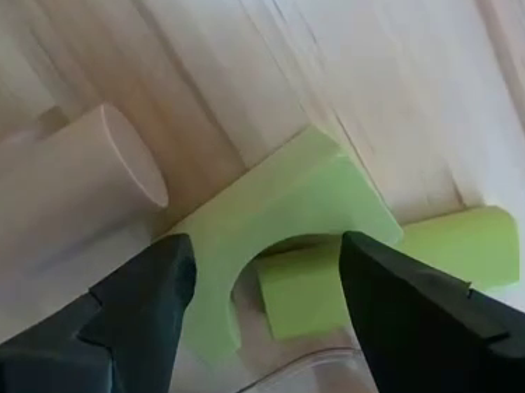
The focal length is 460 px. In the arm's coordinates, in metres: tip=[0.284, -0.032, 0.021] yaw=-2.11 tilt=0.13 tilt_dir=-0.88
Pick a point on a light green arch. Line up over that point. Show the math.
Light green arch: pixel (280, 224)
Going straight down, the gripper lands at: (271, 251)
Gap right in the picture ≈ 0.002 m
Gap up in the picture ≈ 0.006 m
Picture right, in the arm's axes = (cos(yaw), sin(yaw)) = (cos(-2.11), sin(-2.11)) = (-0.513, -0.858)
Picture up, in the arm's axes = (-sin(yaw), cos(yaw)) = (0.858, -0.513)
Move = gap right × picture right + gap up × picture up = 0.002 × (-0.513, -0.858) + 0.006 × (0.858, -0.513) = (0.004, -0.005) m
Goal = tip + move = (0.284, -0.032) + (0.004, -0.005) = (0.288, -0.037) m
Distance to move = √(0.004² + (-0.005)²) = 0.006 m
Already lined up (within 0.02 m)? 0.006 < 0.02, so yes
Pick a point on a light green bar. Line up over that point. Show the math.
Light green bar: pixel (471, 248)
Going straight down, the gripper lands at: (271, 251)
Gap right in the picture ≈ 0.060 m
Gap up in the picture ≈ -0.007 m
Picture right, in the arm's axes = (cos(yaw), sin(yaw)) = (cos(-2.11), sin(-2.11)) = (-0.513, -0.858)
Picture up, in the arm's axes = (-sin(yaw), cos(yaw)) = (0.858, -0.513)
Move = gap right × picture right + gap up × picture up = 0.060 × (-0.513, -0.858) + (-0.007) × (0.858, -0.513) = (-0.037, -0.048) m
Goal = tip + move = (0.284, -0.032) + (-0.037, -0.048) = (0.247, -0.080) m
Distance to move = √((-0.037)² + (-0.048)²) = 0.061 m
Already lined up (within 0.02 m)? 0.061 ≥ 0.02, so no
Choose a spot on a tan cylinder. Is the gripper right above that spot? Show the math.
Tan cylinder: pixel (21, 207)
Going straight down, the gripper lands at: (271, 251)
Gap right in the picture ≈ -0.059 m
Gap up in the picture ≈ 0.010 m
Picture right, in the arm's axes = (cos(yaw), sin(yaw)) = (cos(-2.11), sin(-2.11)) = (-0.513, -0.858)
Picture up, in the arm's axes = (-sin(yaw), cos(yaw)) = (0.858, -0.513)
Move = gap right × picture right + gap up × picture up = -0.059 × (-0.513, -0.858) + 0.010 × (0.858, -0.513) = (0.039, 0.045) m
Goal = tip + move = (0.284, -0.032) + (0.039, 0.045) = (0.323, 0.013) m
Distance to move = √(0.039² + 0.045²) = 0.060 m
Lined up (within 0.02 m)? 0.060 ≥ 0.02, so no
